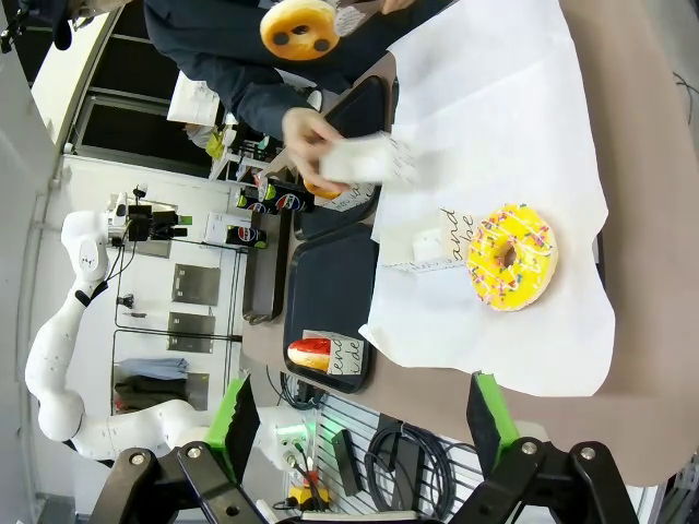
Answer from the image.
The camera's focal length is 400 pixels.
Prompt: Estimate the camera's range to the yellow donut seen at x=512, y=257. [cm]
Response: 33 cm.

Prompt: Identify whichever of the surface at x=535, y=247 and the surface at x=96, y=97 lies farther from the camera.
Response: The surface at x=96, y=97.

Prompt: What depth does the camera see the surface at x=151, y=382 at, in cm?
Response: 338 cm.

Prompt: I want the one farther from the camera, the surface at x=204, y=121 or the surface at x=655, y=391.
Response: The surface at x=204, y=121.

